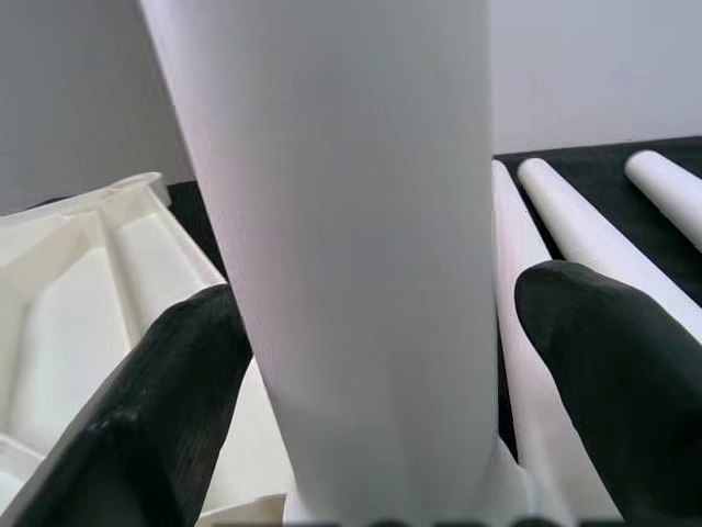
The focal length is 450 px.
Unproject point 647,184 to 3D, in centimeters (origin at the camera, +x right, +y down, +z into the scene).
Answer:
(21.2, -4.9, 32.1)

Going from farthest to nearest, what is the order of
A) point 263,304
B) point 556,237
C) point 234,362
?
point 556,237 → point 234,362 → point 263,304

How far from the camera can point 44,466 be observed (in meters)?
0.054

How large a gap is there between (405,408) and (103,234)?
1.225 ft

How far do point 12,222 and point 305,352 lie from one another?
15.99 inches

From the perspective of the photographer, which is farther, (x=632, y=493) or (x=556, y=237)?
(x=556, y=237)

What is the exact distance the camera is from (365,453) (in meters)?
0.067

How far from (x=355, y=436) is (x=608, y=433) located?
39 mm

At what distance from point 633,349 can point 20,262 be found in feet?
1.221

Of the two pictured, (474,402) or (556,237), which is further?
(556,237)

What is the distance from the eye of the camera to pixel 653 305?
2.71 inches

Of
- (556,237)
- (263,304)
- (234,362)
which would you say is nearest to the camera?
(263,304)

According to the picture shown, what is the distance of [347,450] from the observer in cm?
6.7

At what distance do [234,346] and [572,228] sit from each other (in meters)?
0.246

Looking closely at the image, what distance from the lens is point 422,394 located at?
0.062 m

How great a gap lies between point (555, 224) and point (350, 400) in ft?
0.857

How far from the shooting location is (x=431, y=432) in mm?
65

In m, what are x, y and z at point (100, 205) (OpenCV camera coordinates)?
(-0.216, -0.041, 0.379)

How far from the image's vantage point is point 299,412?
0.213ft

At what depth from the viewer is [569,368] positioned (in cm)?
7.8

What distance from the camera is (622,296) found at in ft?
0.231

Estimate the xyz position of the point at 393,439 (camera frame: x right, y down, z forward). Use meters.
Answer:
(0.006, 0.027, 0.065)

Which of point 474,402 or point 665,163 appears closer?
point 474,402
